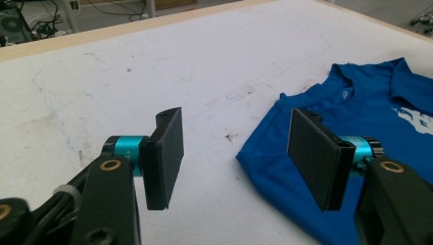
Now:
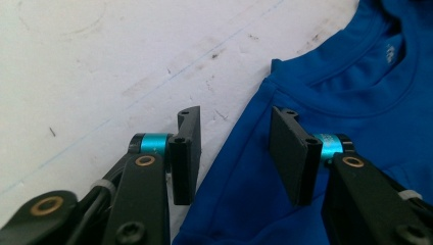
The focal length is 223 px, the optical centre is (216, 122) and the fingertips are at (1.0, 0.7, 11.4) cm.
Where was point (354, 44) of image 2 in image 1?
[326, 90]
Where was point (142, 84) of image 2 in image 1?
[214, 102]
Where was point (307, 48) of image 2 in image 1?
[299, 92]
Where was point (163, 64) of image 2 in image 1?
[224, 94]
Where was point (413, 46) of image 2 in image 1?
[360, 92]
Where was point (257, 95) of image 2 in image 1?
[273, 107]
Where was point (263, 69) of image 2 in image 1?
[275, 99]
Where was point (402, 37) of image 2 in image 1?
[353, 88]
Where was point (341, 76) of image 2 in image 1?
[318, 104]
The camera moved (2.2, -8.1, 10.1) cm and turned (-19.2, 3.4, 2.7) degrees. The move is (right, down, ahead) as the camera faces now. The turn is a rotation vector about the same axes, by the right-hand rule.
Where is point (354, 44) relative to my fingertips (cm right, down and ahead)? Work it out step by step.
In image 1: (326, 90)
Lens distortion: small
Without the rotation = (326, 90) rotated by (19.2, -3.4, -2.7) degrees = (318, 3)
Shift in y = 3 - 44 = -41 px
Pixels from centre = 3 - 122 = -119 px
Depth = (focal length * move down - pixels from centre * move ahead) / shift = (223 * (-8.1) - (-119) * 10.1) / (-41) = (-1806.3 - (-1201.9)) / (-41) = -604.4 / (-41) = 14.7 cm
Right of the camera ≈ 9.3 cm
Down from the camera ≈ -5.2 cm
From the fingertips = (right, down, depth) - fingertips = (9.3, -5.2, 14.7) - (1.0, 0.7, 11.4) = (8.3, -5.9, 3.3) cm
Between the fingers? no
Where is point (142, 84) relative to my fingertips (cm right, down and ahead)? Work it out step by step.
In image 1: (214, 102)
Lens distortion: small
Without the rotation = (214, 102) rotated by (19.2, -3.4, -2.7) degrees = (197, 22)
Shift in y = 22 - 84 = -62 px
Pixels from centre = 22 - 122 = -100 px
Depth = (focal length * move down - pixels from centre * move ahead) / shift = (223 * (-8.1) - (-100) * 10.1) / (-62) = (-1806.3 - (-1010)) / (-62) = -796.3 / (-62) = 12.8 cm
Right of the camera = (x - centre x) * depth / focal length = (142 - 216) * 12.8 / 223 = -4.2 cm
Down from the camera = (y - centre y) * depth / focal length = (84 - 122) * 12.8 / 223 = -2.2 cm
From the fingertips = (right, down, depth) - fingertips = (-4.2, -2.2, 12.8) - (1.0, 0.7, 11.4) = (-5.2, -2.9, 1.4) cm
Between the fingers? no
